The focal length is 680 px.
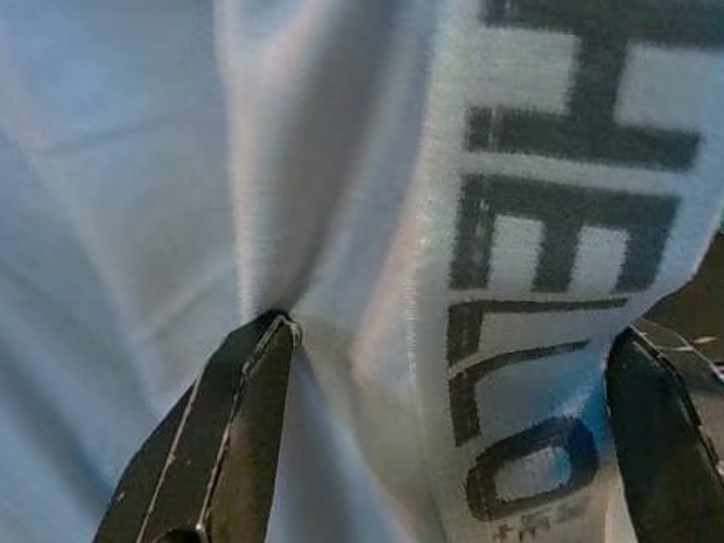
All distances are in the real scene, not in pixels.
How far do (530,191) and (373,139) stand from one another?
2.3 centimetres

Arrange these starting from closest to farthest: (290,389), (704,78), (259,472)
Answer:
(704,78) → (259,472) → (290,389)

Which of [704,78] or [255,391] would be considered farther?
[255,391]

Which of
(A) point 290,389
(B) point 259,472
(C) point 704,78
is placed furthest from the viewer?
(A) point 290,389

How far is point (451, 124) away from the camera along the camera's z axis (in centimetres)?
7.0

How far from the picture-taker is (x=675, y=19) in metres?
0.063

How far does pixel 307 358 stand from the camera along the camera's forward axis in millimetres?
115

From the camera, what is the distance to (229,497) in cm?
7.7

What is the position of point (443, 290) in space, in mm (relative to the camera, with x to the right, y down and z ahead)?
(10, 2, 83)

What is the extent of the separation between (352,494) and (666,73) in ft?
0.291

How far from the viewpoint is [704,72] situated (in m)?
0.065

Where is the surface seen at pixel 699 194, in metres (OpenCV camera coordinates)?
(0.038, -0.009, 0.073)

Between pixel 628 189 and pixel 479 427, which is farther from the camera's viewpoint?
pixel 479 427

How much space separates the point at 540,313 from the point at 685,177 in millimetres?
24

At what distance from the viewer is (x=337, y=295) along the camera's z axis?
0.105 meters

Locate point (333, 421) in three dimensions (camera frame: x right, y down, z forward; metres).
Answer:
(-0.005, 0.026, 0.119)

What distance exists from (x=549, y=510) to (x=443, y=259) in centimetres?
5.2

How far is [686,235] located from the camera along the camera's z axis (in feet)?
0.251

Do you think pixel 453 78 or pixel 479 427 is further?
pixel 479 427

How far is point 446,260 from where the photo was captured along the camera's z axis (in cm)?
7.9

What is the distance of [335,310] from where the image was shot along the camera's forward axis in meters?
0.106

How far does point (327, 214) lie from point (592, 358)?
0.043 meters

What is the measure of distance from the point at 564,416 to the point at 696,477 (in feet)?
0.081
